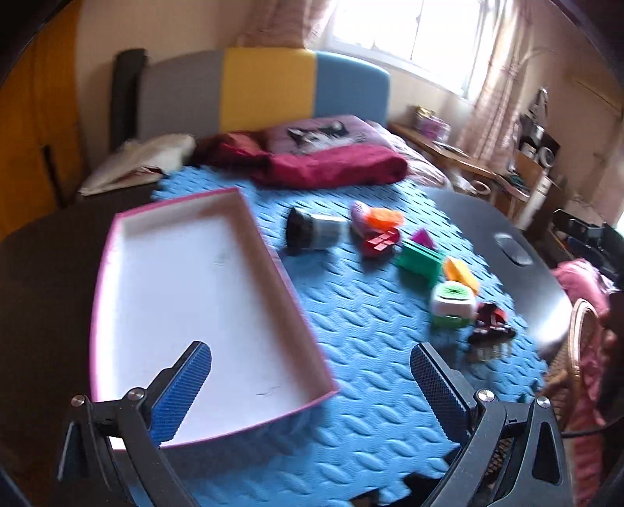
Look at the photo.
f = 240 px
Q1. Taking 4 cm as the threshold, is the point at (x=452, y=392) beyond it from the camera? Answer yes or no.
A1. yes

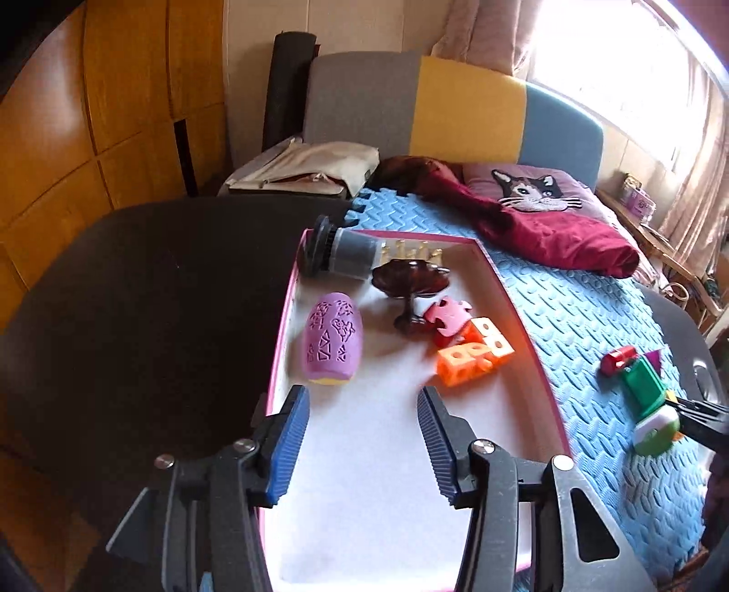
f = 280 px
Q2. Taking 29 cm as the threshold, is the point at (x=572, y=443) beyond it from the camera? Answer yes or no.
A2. no

